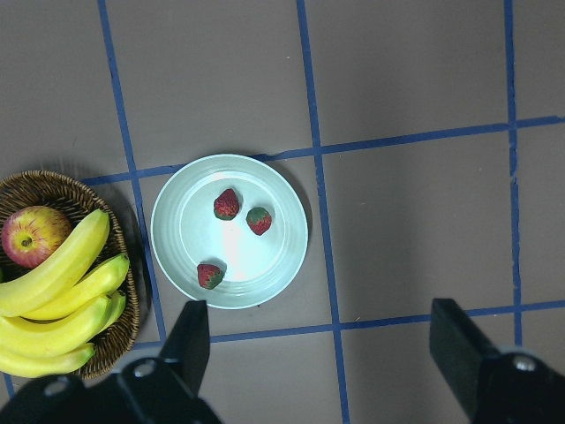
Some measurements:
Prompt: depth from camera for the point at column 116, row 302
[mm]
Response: Approx. 512 mm

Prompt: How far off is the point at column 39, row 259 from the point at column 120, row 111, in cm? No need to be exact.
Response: Approx. 20 cm

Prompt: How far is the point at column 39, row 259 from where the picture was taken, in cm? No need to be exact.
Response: Approx. 49 cm

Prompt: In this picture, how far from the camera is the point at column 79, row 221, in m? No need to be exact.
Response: Approx. 0.54 m

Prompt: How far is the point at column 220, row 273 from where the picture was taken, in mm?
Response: Approx. 534 mm

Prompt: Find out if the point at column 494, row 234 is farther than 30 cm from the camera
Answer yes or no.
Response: Yes

